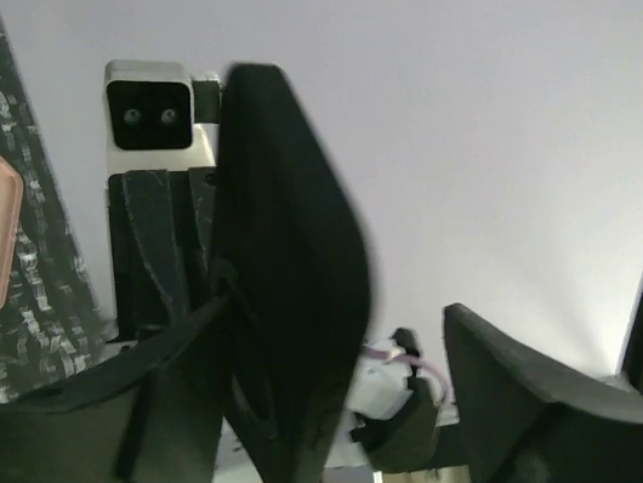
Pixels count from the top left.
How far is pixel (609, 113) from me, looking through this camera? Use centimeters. 71.4 cm
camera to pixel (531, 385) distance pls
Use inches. 3.1 in
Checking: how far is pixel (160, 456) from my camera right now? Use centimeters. 8.2 cm
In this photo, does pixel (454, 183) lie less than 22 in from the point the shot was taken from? no
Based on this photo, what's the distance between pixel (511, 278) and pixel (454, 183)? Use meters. 0.220 m
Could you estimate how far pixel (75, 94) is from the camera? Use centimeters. 64.7 cm
